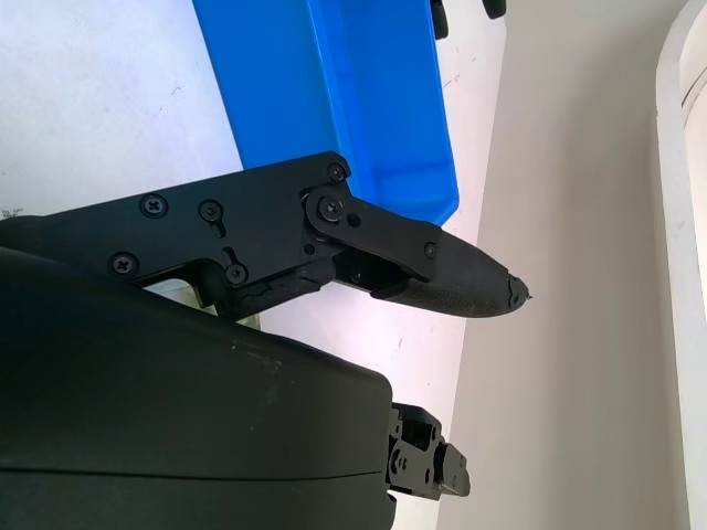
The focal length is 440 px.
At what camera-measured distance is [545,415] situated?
733 millimetres

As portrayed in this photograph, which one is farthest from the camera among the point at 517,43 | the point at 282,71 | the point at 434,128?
the point at 517,43

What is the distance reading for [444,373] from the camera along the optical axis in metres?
0.592

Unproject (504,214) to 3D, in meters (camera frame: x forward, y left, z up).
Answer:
(0.875, -0.285, 0.104)

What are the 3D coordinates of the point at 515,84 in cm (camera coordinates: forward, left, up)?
(92.0, -32.5, 38.8)

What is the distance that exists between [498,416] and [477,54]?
59.4 cm

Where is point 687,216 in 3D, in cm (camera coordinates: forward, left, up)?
(63.1, -47.7, 7.2)

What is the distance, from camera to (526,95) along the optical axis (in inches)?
35.73

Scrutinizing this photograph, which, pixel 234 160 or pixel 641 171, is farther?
pixel 641 171

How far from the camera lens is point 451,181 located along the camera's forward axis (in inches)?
14.06

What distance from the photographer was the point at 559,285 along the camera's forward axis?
0.791m

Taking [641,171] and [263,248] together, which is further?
[641,171]

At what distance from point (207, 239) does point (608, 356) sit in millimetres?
797

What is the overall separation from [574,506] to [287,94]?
2.479 ft

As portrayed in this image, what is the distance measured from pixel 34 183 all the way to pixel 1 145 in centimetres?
1.6

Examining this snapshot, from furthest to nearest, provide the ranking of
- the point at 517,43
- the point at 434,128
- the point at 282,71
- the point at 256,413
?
the point at 517,43 → the point at 434,128 → the point at 282,71 → the point at 256,413

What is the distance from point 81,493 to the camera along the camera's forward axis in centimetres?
4.9

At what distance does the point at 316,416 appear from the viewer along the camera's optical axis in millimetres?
74

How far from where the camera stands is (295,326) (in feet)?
0.981

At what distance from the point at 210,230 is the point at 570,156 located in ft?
2.979

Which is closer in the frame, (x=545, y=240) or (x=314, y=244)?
(x=314, y=244)

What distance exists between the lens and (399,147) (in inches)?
14.26
